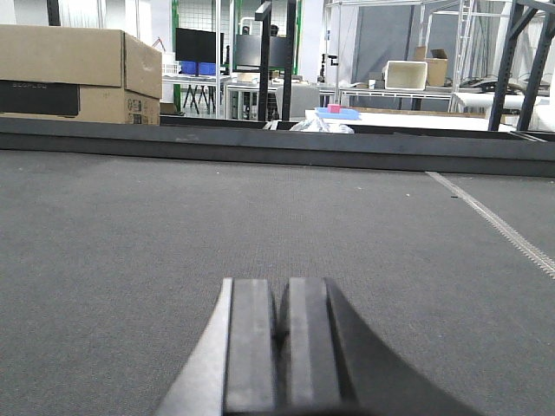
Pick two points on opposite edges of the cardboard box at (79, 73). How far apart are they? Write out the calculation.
True span: about 20.6 cm
Opposite edges: (77, 120), (82, 28)
Span in the image = sqrt((82 - 77)^2 + (120 - 28)^2) = 92 px
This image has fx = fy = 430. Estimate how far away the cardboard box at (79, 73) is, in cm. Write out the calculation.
Distance = focal length * true span / span in the image = 430 * 20.6 / 92 = 96.3 cm
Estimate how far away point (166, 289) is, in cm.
44.7
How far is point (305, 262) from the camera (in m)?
0.52
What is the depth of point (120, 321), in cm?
39.1
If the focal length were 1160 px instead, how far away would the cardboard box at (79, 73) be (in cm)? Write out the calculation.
Distance = focal length * true span / span in the image = 1160 * 20.6 / 92 = 259.7 cm
